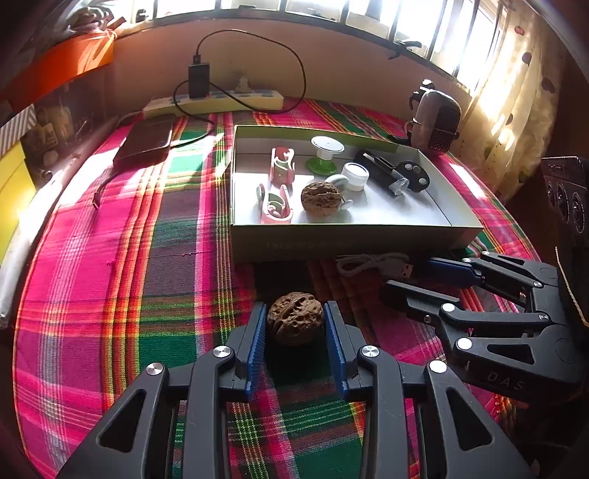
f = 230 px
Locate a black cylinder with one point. (383, 173)
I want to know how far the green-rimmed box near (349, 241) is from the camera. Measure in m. Roughly 0.146m from the viewpoint.
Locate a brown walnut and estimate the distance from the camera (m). (295, 317), 0.105m
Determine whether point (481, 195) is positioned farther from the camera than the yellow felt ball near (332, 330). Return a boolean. The camera can't see the yellow felt ball from here.
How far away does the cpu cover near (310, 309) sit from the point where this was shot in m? This photo doesn't show any cpu cover.
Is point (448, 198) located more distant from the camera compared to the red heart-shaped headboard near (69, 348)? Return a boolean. I don't see a red heart-shaped headboard.
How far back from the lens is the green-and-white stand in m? Estimated at 0.209m.
